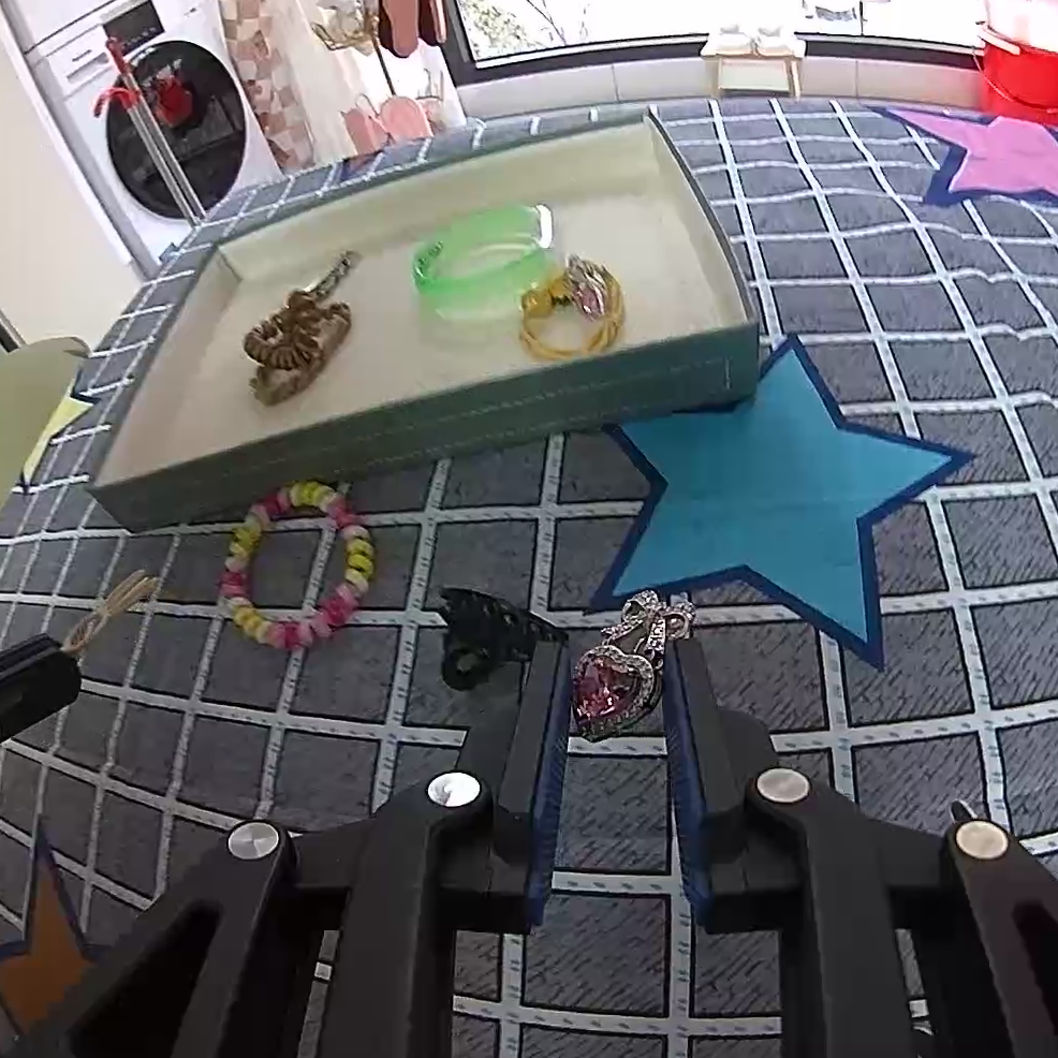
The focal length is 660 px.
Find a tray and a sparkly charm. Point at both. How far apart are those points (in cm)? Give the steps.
Tray: pixel (178, 474), depth: about 22.5 cm
Sparkly charm: pixel (619, 682), depth: about 12.1 cm
Gap across the image: about 18.1 cm
Depth gap = 22.5 - 12.1 = 10.4 cm
Distance = sqrt(gap across the image^2 + depth gap^2) = sqrt(18.1^2 + 10.4^2) = 20.9 cm
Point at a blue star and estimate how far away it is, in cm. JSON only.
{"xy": [768, 494], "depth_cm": 21.3}
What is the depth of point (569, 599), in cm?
20.2
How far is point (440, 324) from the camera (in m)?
0.291
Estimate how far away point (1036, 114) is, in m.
1.275
